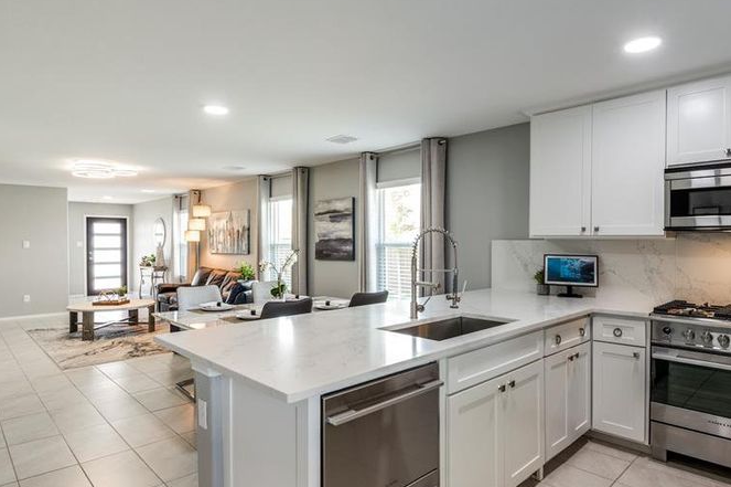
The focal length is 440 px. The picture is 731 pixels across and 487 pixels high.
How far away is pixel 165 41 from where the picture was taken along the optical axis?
100 inches

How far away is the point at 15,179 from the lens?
7.92m

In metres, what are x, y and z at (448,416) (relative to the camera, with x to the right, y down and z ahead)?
(0.36, 0.75, 1.86)

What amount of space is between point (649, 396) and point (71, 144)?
235 inches

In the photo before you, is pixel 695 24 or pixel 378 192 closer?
pixel 695 24

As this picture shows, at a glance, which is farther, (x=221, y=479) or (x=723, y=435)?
(x=723, y=435)

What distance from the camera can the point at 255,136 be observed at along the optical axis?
4.68 m

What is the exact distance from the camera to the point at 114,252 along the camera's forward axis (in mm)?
12926

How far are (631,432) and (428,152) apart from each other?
3.05 metres

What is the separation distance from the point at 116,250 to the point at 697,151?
13.8 metres

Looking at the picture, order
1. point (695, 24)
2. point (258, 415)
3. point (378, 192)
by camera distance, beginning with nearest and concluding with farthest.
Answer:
1. point (258, 415)
2. point (695, 24)
3. point (378, 192)

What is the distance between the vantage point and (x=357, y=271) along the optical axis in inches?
218

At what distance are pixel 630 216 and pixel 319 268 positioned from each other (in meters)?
4.11

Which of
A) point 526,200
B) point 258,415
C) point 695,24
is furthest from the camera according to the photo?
point 526,200

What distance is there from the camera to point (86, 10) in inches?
87.5

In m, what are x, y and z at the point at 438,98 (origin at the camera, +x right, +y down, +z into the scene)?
(0.57, -1.10, 3.40)

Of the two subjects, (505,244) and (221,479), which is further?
(505,244)

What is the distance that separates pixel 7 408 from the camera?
3.83 metres

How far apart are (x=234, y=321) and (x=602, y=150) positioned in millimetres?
3248

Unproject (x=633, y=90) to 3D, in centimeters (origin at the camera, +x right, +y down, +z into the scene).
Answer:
(187, -106, 302)

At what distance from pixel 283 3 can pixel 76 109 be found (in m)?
2.64

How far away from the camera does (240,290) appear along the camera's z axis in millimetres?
6162

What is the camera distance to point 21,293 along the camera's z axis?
864 cm
